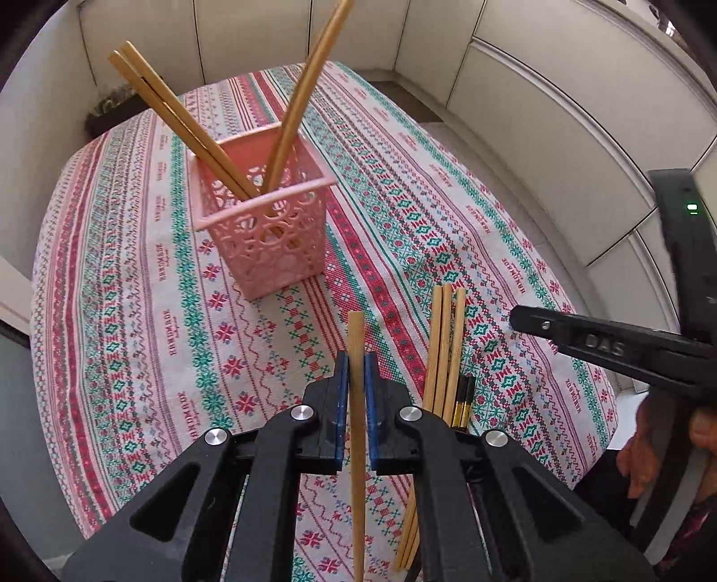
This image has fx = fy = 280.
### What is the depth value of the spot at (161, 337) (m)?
That's 0.186 m.

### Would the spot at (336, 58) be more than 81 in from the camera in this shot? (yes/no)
no

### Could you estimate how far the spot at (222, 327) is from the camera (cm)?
The camera is 20.0 cm from the spot at (222, 327).

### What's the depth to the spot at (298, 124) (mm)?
The camera is 151 mm from the spot at (298, 124).

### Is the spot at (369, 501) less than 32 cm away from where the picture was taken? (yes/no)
yes

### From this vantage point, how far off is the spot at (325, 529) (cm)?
14.3 cm, roughly.

